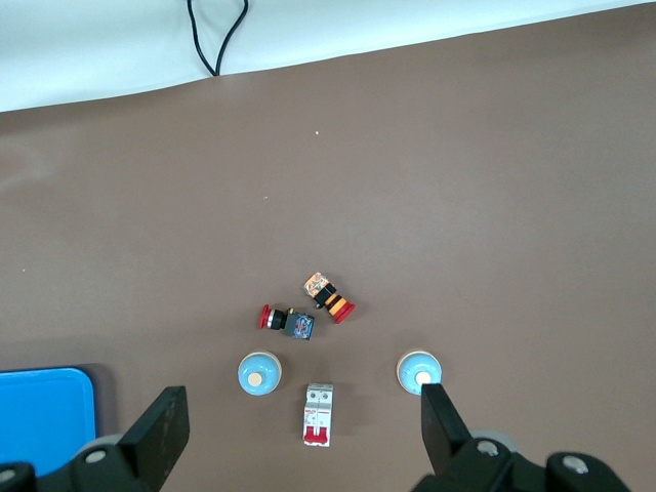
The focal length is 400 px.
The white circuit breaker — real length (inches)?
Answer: 3.2
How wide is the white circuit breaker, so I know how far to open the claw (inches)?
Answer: 1.4
